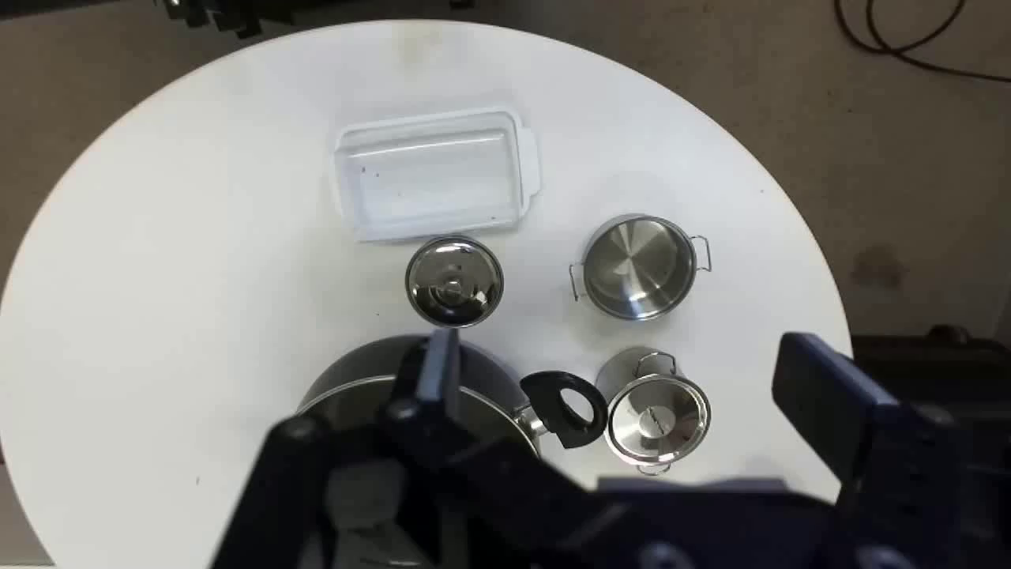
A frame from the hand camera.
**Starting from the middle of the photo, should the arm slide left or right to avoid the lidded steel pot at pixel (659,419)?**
left

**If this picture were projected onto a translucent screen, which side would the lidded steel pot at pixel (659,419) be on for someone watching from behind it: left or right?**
left

